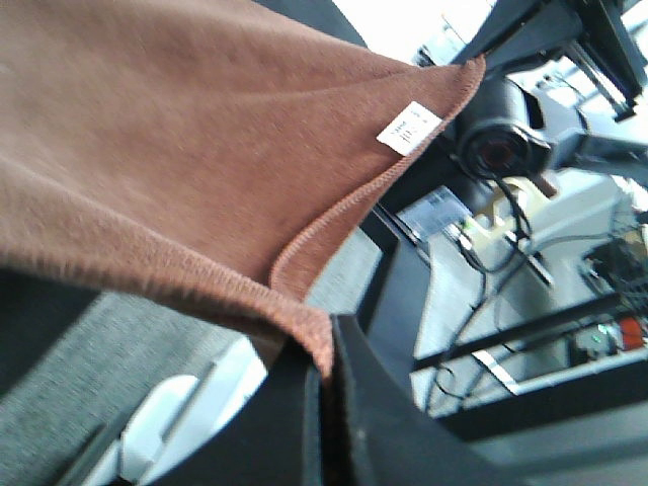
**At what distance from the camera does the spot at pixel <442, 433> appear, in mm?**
about 71 mm

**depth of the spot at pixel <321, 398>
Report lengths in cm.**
about 9.0 cm

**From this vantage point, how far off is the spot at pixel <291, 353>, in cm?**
about 9.6 cm

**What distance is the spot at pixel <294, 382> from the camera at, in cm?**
about 8.6 cm

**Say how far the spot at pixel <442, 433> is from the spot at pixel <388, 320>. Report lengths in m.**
about 0.396 m

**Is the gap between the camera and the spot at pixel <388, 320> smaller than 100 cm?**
yes

